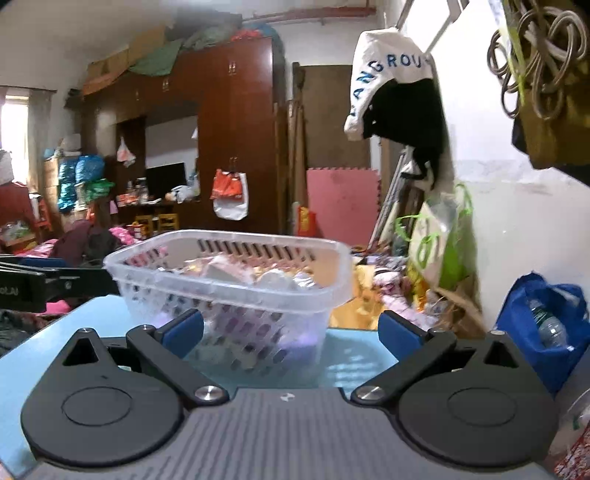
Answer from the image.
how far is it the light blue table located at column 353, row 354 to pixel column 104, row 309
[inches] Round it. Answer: Going straight from the light blue table located at column 353, row 354 to pixel column 104, row 309 covers 17 in.
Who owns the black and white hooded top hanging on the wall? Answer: I can't tell from the photo who owns it.
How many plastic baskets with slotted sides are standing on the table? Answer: Just one
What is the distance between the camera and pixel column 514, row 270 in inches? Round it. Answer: Pixel column 514, row 270 is at a depth of 23 in.
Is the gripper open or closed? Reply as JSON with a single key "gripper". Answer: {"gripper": "open"}
